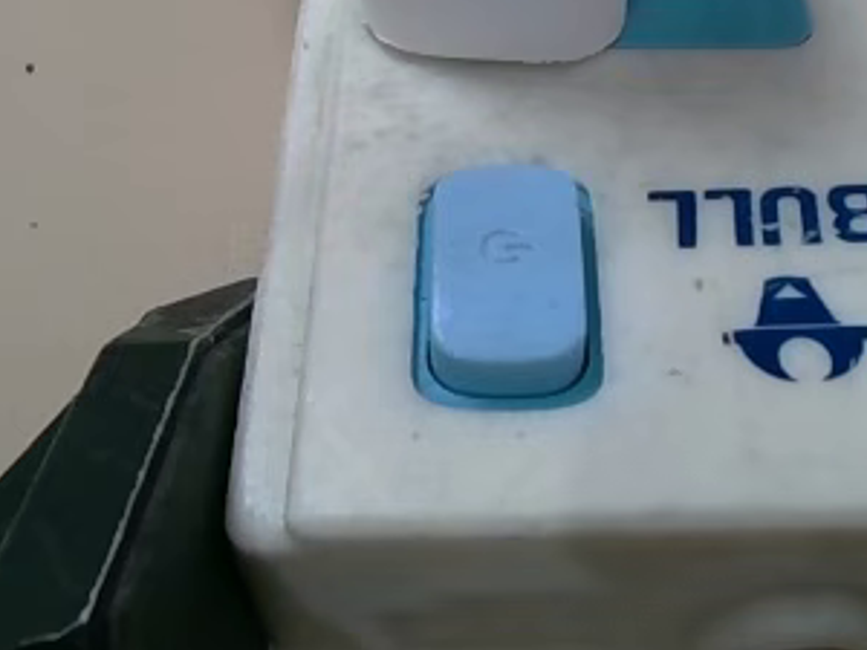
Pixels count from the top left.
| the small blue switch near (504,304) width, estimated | 1 cm |
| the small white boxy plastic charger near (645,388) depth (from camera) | 8 cm |
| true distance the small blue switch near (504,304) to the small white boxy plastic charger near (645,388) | 1 cm |
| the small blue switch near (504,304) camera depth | 8 cm |
